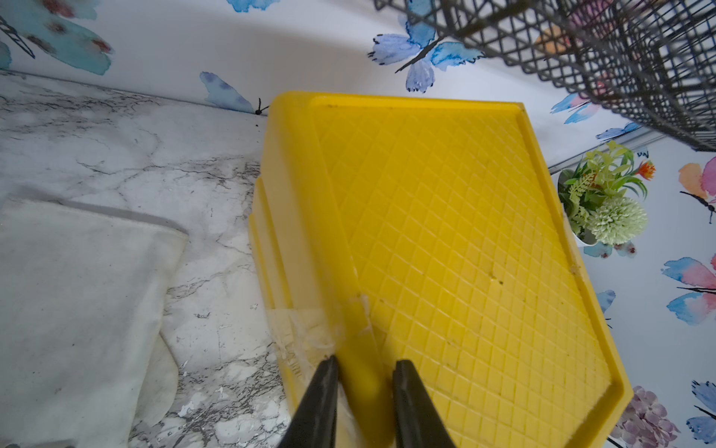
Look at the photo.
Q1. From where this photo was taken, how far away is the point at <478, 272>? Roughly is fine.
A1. Around 13 cm

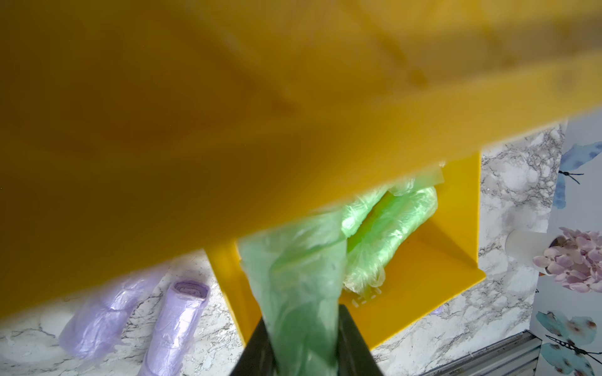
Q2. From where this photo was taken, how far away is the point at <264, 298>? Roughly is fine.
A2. Around 7 cm

